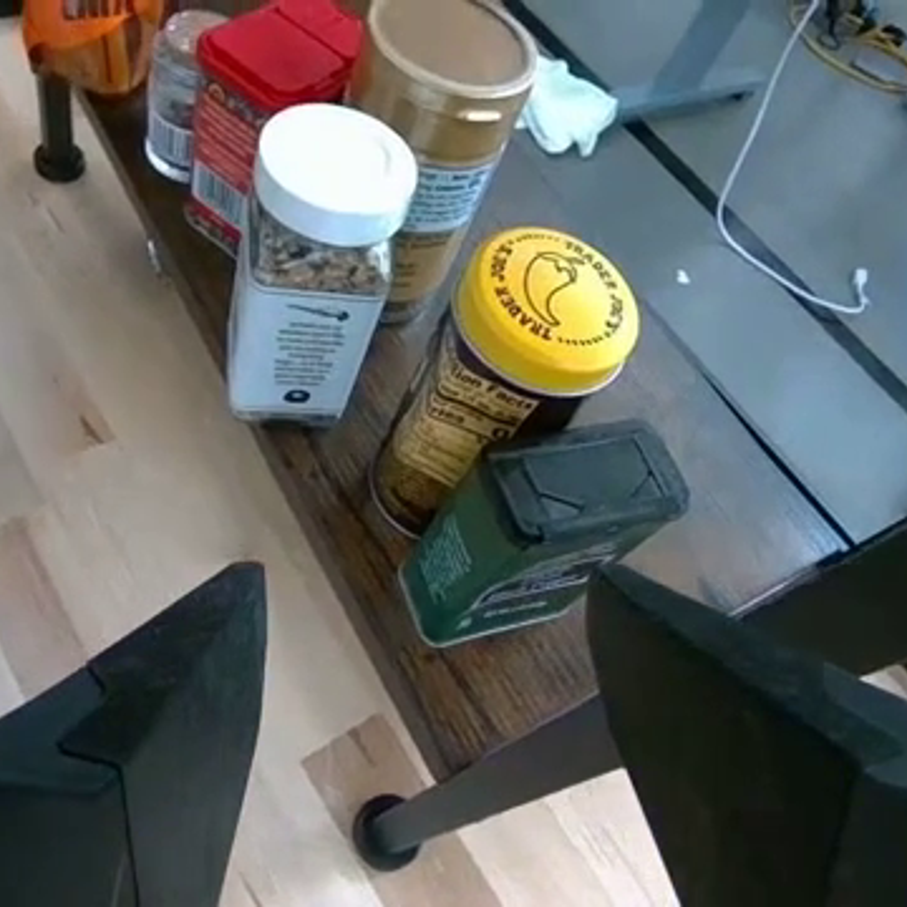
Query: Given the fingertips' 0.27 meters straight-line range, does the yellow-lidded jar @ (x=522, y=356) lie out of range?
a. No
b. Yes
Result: a
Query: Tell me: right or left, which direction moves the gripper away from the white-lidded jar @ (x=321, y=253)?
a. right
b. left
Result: a
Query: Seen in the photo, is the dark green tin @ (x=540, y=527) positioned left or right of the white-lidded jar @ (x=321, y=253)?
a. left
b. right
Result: b
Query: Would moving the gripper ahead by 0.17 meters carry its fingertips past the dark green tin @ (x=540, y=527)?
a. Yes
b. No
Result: a
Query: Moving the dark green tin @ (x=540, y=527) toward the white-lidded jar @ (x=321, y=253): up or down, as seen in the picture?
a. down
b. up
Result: b
